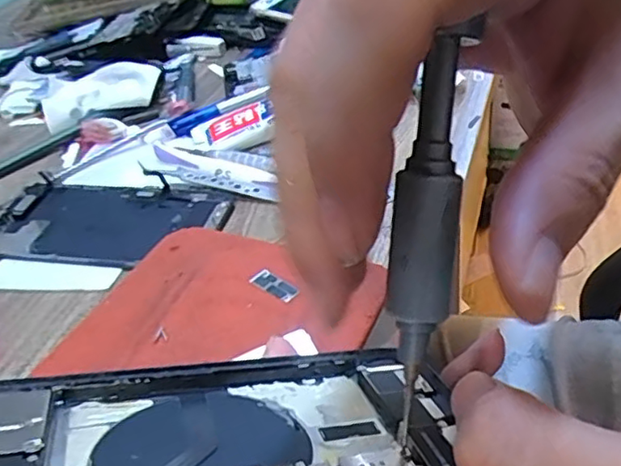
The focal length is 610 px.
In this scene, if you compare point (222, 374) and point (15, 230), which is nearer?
point (222, 374)

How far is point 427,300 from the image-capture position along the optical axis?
14.1 cm

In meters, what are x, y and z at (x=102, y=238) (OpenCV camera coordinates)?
(-0.120, 0.004, 0.371)

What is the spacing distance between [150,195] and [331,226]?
0.29 meters

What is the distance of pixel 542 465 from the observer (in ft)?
0.39

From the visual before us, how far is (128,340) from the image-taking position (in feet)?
0.81

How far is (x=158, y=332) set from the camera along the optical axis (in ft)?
0.81

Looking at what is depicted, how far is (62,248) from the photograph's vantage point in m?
0.36

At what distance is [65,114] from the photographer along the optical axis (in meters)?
0.49

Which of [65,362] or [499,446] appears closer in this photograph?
[499,446]

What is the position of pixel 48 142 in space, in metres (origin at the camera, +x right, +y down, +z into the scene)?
(-0.190, -0.065, 0.473)

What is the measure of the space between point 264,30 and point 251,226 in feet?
0.86

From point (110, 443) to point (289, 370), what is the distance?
0.06 m

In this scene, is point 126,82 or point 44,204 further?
point 126,82

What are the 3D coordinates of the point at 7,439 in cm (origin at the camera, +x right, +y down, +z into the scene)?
(-7.2, 4.9, 15.1)

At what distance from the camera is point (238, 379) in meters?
0.19

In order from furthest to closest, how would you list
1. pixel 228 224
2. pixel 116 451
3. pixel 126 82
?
pixel 126 82
pixel 228 224
pixel 116 451

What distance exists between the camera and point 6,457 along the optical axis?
145mm

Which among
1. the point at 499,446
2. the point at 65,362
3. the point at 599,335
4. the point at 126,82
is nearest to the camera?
the point at 499,446

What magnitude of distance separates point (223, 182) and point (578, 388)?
0.930 ft

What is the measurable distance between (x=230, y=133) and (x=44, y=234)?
0.437 feet

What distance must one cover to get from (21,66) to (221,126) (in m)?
0.25

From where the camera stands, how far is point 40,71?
56.4 cm
